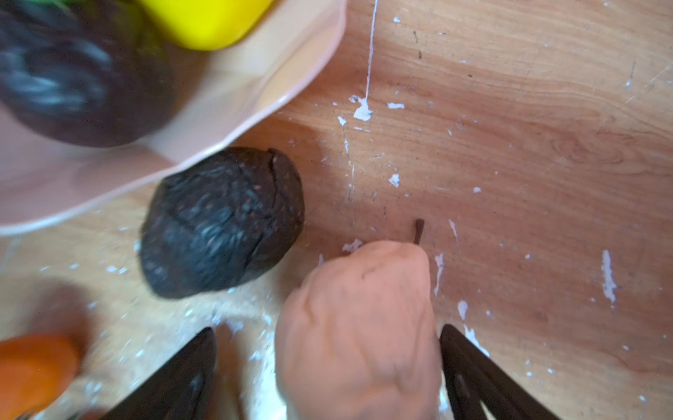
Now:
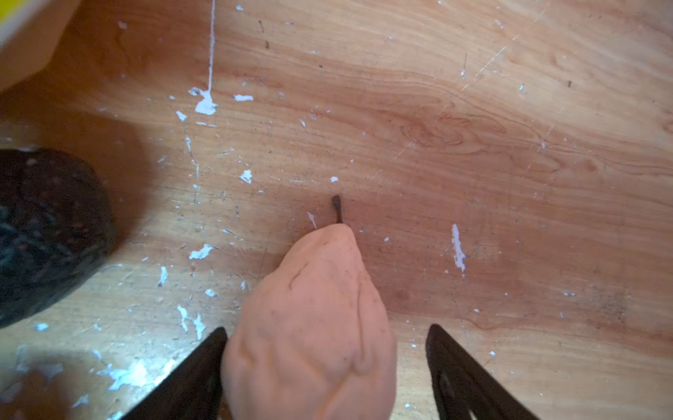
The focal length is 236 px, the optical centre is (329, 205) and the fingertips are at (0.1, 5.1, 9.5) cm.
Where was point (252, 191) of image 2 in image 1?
[399, 194]
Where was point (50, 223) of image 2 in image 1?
[289, 211]
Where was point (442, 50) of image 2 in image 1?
[605, 58]
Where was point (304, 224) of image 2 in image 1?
[444, 231]
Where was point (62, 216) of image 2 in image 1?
[294, 206]
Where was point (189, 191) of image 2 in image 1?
[345, 190]
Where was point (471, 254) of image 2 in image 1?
[624, 286]
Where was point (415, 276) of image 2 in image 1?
[556, 299]
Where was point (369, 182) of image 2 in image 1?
[512, 195]
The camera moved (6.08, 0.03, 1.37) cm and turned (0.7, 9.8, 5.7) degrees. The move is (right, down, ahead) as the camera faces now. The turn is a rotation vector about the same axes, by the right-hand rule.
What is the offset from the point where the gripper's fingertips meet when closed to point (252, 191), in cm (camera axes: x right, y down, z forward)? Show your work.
Match in image 1: (399, 194)
Lens distortion: small
Corrected for the turn = (399, 194) rotated by (-0.7, -9.8, -5.7) degrees = (356, 193)
Disparity in x = 356 - 252 = 104 px
Pixels from centre = 356 - 329 = 27 px
Depth = (focal length * move right - pixels from centre * move ahead) / disparity = (236 * 6.08 - 27 * 1.37) / 104 = (1434.88 - 36.99) / 104 = 1397.89 / 104 = 13.4 cm
Right of the camera = (x - centre x) * depth / focal length = (252 - 329) * 13.4 / 236 = -4.4 cm
Down from the camera = (y - centre y) * depth / focal length = (191 - 205) * 13.4 / 236 = -0.8 cm
Offset = (right, down, depth) - fingertips = (-4.4, -0.8, 13.4) - (0.1, 5.1, 9.5) = (-4.5, -5.9, 3.9) cm
Is that point where the fingertips would close? no
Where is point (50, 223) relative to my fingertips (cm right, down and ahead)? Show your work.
Match in image 1: (289, 211)
Lens distortion: small
Corrected for the turn = (289, 211) rotated by (-0.7, -9.8, -5.7) degrees = (247, 220)
Disparity in x = 247 - 50 = 197 px
Pixels from centre = 247 - 329 = -82 px
Depth = (focal length * move right - pixels from centre * move ahead) / disparity = (236 * 6.08 - (-82) * 1.37) / 197 = (1434.88 - (-112.34)) / 197 = 1547.22 / 197 = 7.9 cm
Right of the camera = (x - centre x) * depth / focal length = (50 - 329) * 7.9 / 236 = -9.3 cm
Down from the camera = (y - centre y) * depth / focal length = (223 - 205) * 7.9 / 236 = 0.6 cm
Offset = (right, down, depth) - fingertips = (-9.3, 0.6, 7.9) - (0.1, 5.1, 9.5) = (-9.4, -4.5, -1.6) cm
Is that point where the fingertips would close? no
